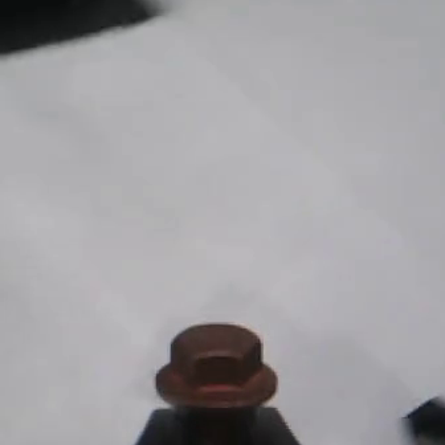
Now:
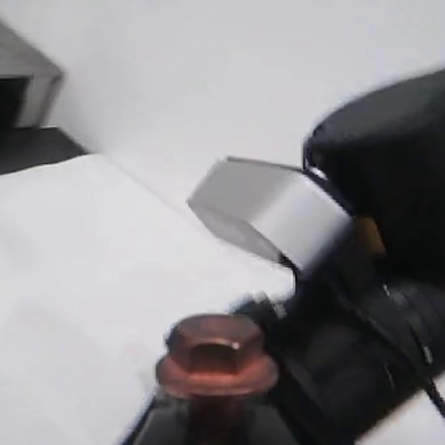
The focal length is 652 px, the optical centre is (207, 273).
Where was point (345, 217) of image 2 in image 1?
moved
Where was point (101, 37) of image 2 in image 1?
out of view
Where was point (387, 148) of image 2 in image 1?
moved
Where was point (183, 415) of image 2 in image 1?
on the gripper
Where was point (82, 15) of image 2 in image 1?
out of view
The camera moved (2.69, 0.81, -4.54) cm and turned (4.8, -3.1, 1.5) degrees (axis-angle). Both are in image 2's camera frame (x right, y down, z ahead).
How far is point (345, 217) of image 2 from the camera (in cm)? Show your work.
Match in image 1: it moved, so can't triangulate
Estimated depth ~ 23.4 cm
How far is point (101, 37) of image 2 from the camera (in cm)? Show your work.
Match in image 1: out of view, so can't triangulate
Estimated depth ~ 73.9 cm
